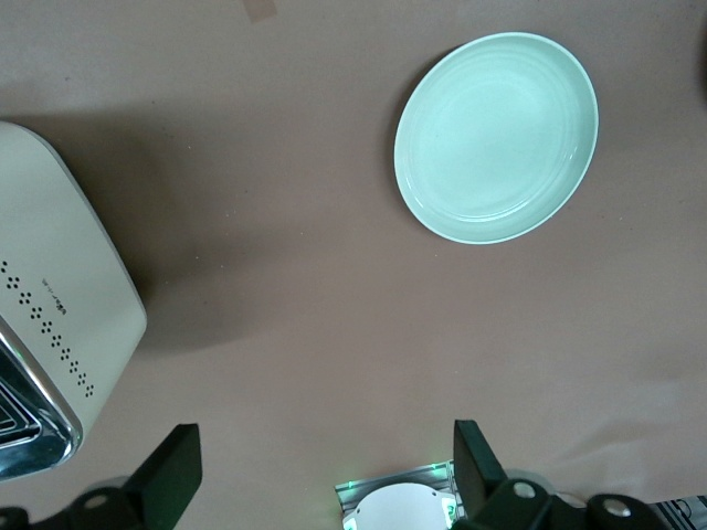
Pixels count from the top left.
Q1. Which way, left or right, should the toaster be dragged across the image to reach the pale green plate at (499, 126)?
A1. right

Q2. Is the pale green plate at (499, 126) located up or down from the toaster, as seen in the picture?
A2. up

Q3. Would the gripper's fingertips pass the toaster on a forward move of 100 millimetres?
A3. nope

